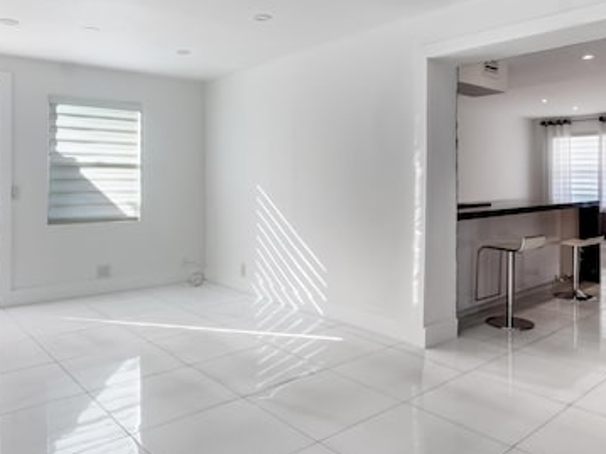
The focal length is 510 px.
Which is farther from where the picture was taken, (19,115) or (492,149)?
(492,149)

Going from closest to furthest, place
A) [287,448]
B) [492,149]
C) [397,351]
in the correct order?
[287,448]
[397,351]
[492,149]

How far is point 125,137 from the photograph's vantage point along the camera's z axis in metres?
5.82

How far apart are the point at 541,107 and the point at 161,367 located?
8.05 meters

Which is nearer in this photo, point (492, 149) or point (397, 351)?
point (397, 351)

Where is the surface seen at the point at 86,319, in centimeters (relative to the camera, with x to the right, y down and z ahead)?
(-191, 80, 476)

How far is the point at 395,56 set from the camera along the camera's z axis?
3.90 meters

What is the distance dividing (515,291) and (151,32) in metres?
4.17

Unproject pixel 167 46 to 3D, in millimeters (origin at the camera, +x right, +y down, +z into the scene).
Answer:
(-1232, -1667, 4602)

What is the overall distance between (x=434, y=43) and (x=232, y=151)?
2932 millimetres

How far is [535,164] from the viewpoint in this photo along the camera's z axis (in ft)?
34.7

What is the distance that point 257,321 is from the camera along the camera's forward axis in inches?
184

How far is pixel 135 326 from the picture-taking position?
453cm

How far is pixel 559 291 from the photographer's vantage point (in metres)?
5.56

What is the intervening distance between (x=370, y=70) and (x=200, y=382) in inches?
106

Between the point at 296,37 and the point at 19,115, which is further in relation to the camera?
the point at 19,115

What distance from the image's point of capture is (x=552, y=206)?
5.43 metres

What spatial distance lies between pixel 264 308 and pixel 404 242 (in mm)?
1787

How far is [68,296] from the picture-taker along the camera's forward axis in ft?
18.2

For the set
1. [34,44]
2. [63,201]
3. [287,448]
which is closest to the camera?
[287,448]

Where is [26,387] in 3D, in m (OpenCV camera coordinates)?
(-1.67, 0.95, 3.30)

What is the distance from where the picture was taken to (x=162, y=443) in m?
2.60

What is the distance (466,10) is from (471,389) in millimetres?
2483
